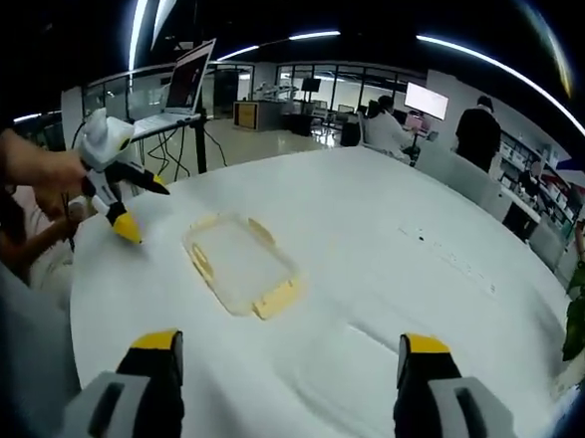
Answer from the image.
The camera sees the surface at (290,142) at a depth of 3.78 m.
The depth of the surface at (285,295) is 0.24 m.
The surface at (289,146) is at a depth of 3.55 m.
As the crow flies, the surface at (148,86) to the surface at (362,83) is 5.57 m.
The surface at (153,207) lies at roughly 0.37 m from the camera.
In this image, the depth of the surface at (362,83) is roughly 4.40 m.
The segment joining the surface at (370,90) and the surface at (285,295) has a length of 5.77 m.
The surface at (370,90) lies at roughly 4.40 m from the camera.
